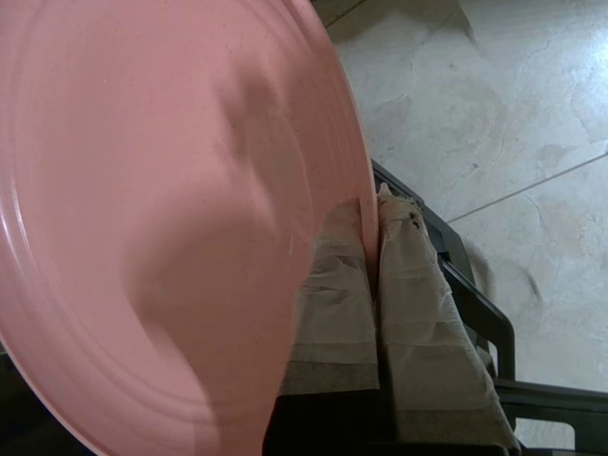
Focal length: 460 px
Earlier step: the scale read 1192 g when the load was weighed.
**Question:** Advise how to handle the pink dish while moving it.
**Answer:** Grip the rim firmly and move slowly

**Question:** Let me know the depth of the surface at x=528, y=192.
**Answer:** Roughly 61.3 centimeters

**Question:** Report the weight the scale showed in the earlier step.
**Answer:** The scale showed 1192 g.

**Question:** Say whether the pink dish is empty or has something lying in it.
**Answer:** Empty

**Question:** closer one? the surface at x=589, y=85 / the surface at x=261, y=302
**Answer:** The surface at x=261, y=302

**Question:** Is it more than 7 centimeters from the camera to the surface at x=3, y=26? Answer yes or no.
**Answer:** Yes

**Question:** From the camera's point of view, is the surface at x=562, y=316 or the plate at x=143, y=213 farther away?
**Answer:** The surface at x=562, y=316

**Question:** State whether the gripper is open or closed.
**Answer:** Closed on an object's rim

